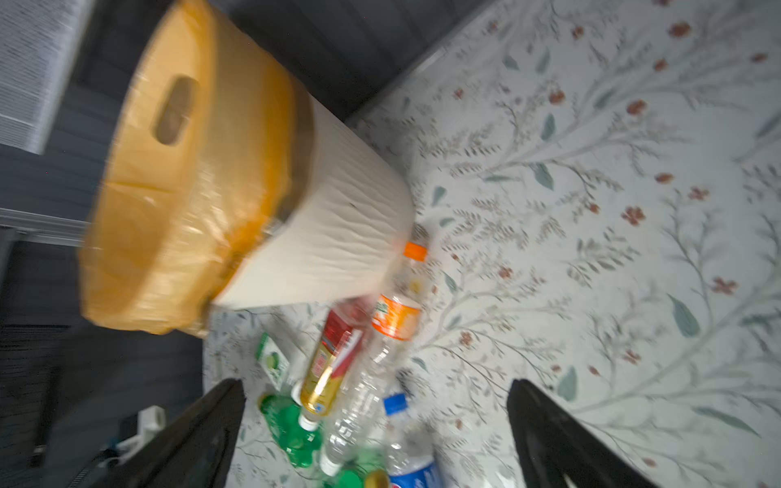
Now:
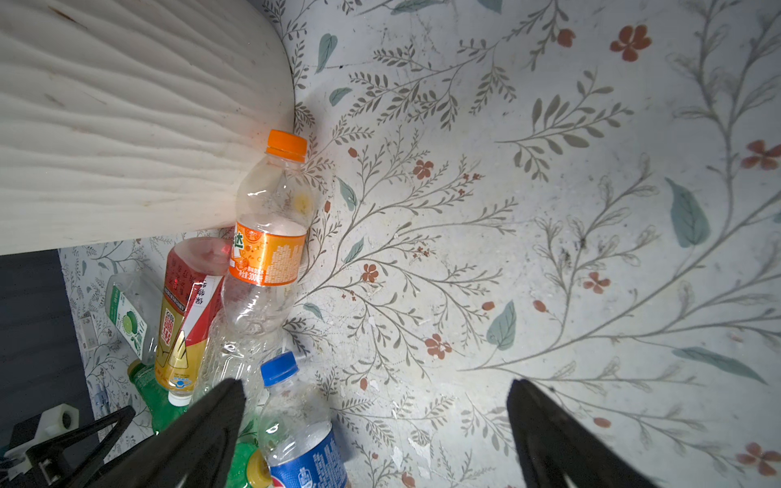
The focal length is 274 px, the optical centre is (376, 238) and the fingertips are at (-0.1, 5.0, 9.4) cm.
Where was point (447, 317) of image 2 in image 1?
[525, 374]
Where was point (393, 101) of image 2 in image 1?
[484, 229]
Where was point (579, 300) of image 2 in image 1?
[621, 368]
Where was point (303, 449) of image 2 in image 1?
[411, 469]
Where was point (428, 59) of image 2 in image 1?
[507, 208]
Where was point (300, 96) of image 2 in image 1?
[418, 218]
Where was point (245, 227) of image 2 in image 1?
[388, 299]
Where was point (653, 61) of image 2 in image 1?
[648, 227]
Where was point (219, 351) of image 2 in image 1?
[356, 383]
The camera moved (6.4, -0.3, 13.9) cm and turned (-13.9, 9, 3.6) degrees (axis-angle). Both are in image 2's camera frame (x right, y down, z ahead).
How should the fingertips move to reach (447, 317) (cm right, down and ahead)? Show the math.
Same point in image 1: (525, 374)
Lens distortion: small, but non-square pixels can throw off triangulation
Depth by eye ≈ 20.4 cm
Right of the camera ≈ 5.3 cm
Down from the camera ≈ 5.5 cm
From the fingertips = (right, down, depth) - fingertips = (5.3, 5.5, 20.4) - (-0.1, 5.0, 9.4) = (5.4, 0.5, 11.0) cm
Is that point where the fingertips would close? no
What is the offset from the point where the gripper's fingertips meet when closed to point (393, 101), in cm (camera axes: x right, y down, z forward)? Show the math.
Same point in image 1: (484, 229)
Lens distortion: small, but non-square pixels can throw off triangulation
Depth by eye ≈ 21.2 cm
Right of the camera ≈ 1.3 cm
Down from the camera ≈ -9.9 cm
From the fingertips = (right, down, depth) - fingertips = (1.3, -9.9, 21.2) - (-0.1, 5.0, 9.4) = (1.4, -14.9, 11.8) cm
Is that point where the fingertips would close? no
